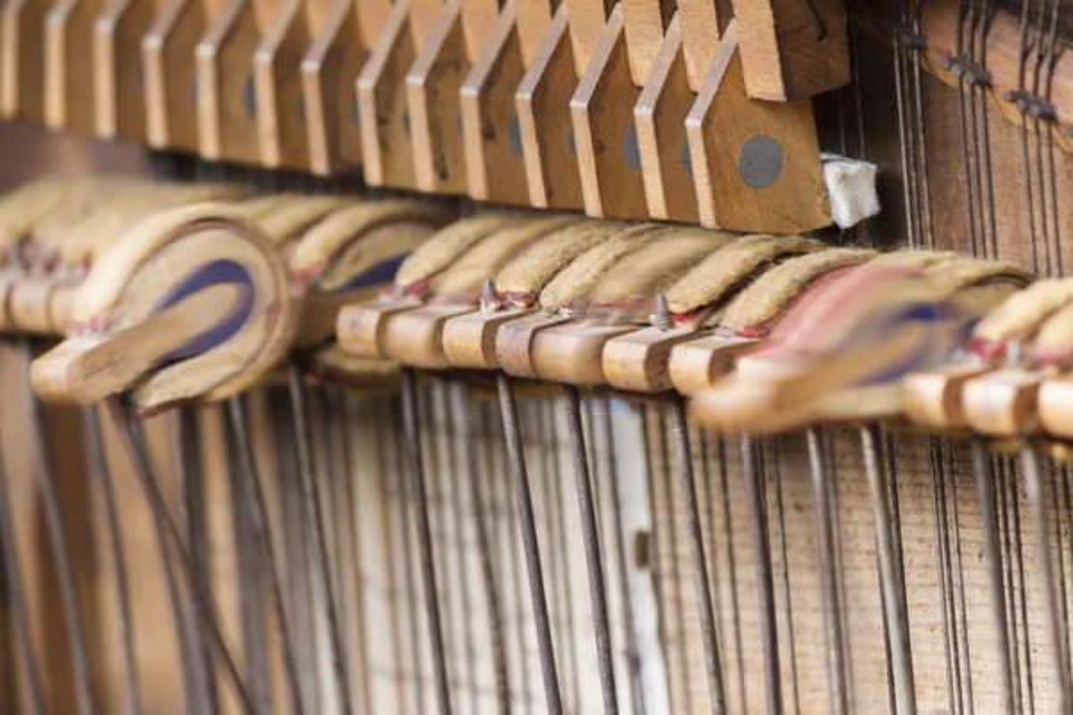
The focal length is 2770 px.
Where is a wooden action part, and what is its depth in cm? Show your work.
Position in the image: (194, 319)
Edges: (34, 383), (281, 261)
Apparent span = √((281 − 34)² + (383 − 261)²) = 275 px
Actual span ≈ 5.6 cm
Depth = focal length × actual span / apparent span = 2770 × 5.6 / 275 = 56.4 cm
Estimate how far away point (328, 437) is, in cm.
69.6
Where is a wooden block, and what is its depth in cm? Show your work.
Position in the image: (753, 154)
Edges: (712, 61), (789, 233)
Apparent span = √((789 − 712)² + (233 − 61)²) = 188 px
Actual span ≈ 3.5 cm
Depth = focal length × actual span / apparent span = 2770 × 3.5 / 188 = 51.6 cm
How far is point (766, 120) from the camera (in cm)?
52.2
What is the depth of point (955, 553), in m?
0.540
